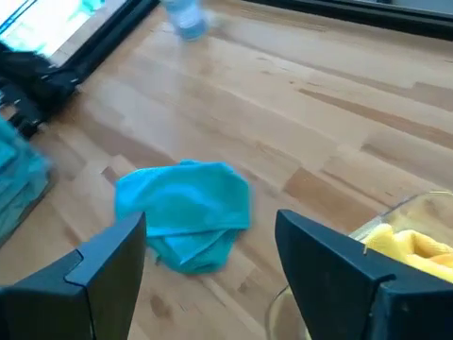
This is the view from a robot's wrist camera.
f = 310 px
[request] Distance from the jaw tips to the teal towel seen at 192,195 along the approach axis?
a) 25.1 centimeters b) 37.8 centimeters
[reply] a
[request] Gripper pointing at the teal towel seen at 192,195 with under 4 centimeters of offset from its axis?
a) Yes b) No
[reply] b
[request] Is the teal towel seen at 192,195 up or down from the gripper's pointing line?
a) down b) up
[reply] a
